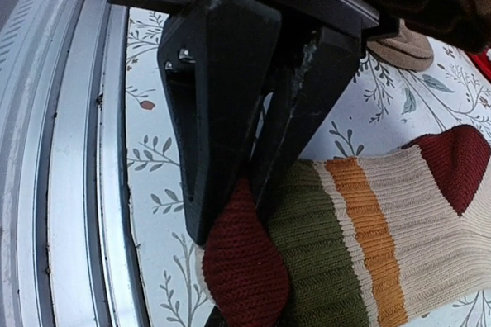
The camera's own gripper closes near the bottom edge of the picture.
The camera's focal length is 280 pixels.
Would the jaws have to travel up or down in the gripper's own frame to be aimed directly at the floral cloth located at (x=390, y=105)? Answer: It's up in the gripper's frame.
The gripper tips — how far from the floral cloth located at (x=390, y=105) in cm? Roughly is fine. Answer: About 14 cm from the floral cloth.
